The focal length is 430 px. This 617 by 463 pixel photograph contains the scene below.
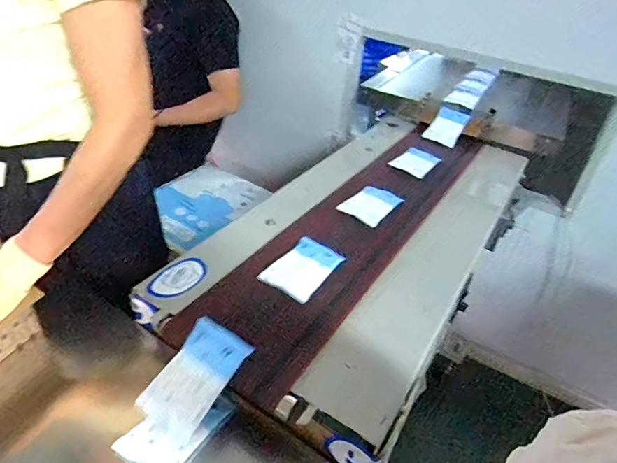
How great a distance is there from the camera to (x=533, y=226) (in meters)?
1.31

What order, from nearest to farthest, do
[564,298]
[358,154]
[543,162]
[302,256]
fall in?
[302,256], [358,154], [543,162], [564,298]

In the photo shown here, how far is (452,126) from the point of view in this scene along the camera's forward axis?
1.27m

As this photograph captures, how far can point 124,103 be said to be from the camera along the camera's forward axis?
55.2 centimetres

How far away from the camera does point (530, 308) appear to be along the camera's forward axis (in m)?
1.50

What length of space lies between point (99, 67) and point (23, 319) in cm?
39.0

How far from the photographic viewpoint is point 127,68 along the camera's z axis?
540 mm

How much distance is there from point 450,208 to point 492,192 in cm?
13.1

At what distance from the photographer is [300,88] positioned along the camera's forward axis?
4.564ft

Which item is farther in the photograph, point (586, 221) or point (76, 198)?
point (586, 221)

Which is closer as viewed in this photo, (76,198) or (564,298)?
(76,198)

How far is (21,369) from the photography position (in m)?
0.64

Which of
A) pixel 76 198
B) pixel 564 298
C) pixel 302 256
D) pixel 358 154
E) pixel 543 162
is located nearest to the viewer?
pixel 76 198

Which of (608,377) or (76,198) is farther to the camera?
(608,377)

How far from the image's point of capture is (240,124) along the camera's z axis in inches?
59.26

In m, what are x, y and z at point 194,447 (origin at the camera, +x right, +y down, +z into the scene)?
(-0.142, 0.269, 0.535)

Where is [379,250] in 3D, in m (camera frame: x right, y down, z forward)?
(0.140, 0.038, 0.848)

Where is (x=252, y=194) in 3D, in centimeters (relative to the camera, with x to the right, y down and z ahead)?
(-16.9, -11.3, 129.4)

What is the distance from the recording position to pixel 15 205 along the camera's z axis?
26.37 inches

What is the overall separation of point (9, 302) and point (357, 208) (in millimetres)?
626

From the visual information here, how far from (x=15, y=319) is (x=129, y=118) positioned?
0.34 metres

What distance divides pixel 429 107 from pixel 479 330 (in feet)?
2.78

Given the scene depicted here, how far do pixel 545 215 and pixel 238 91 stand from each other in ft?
3.40
